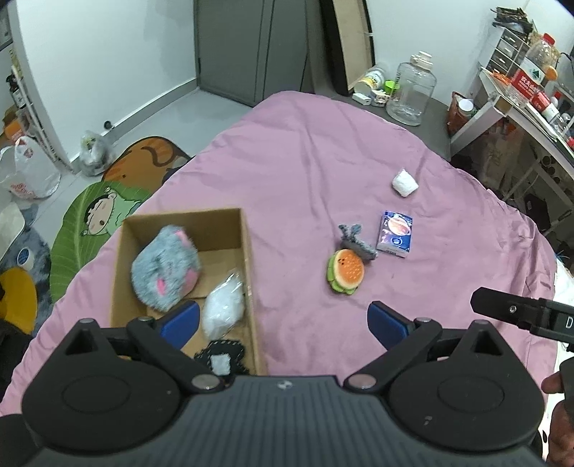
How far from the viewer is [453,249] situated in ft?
1.33

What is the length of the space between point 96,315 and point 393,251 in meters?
0.45

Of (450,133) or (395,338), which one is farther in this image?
(450,133)

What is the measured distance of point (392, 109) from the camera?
0.66m

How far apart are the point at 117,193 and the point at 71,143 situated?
1.281 feet

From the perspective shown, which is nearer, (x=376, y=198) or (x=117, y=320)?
(x=117, y=320)

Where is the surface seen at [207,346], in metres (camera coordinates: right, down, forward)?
(-0.090, 0.126, 0.289)

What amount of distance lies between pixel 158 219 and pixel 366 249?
26.8 centimetres

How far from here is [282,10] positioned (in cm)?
84.6

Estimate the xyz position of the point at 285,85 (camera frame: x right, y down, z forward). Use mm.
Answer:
(6, -756, 1161)

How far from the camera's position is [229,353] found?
28.3cm

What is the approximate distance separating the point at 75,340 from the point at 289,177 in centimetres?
41.9

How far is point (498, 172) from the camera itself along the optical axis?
70.6 centimetres

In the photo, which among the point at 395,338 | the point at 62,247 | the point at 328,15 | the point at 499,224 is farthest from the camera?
the point at 62,247

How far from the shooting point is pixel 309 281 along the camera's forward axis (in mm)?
358

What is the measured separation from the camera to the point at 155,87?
45.57 inches

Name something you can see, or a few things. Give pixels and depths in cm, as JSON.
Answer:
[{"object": "fluffy grey-and-pink plush", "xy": [165, 268], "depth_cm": 27.5}, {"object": "cardboard box", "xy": [248, 259], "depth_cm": 27.1}]

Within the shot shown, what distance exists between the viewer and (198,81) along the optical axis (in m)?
1.39
